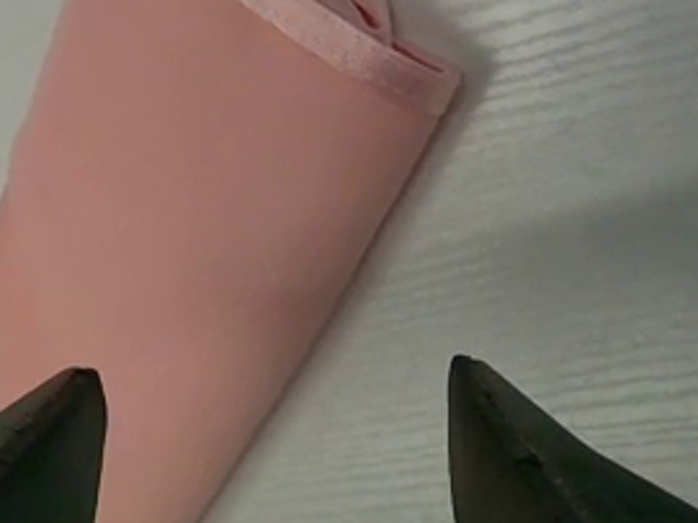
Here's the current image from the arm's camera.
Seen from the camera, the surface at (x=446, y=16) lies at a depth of 20.1 centimeters.
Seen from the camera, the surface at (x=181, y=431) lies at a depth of 23.8 centimeters.
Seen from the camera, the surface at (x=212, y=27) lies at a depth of 18.6 centimeters.
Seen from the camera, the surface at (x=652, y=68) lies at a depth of 18.7 centimeters.
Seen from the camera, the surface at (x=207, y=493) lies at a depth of 25.4 centimeters.
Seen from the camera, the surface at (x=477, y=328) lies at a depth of 21.5 centimeters.
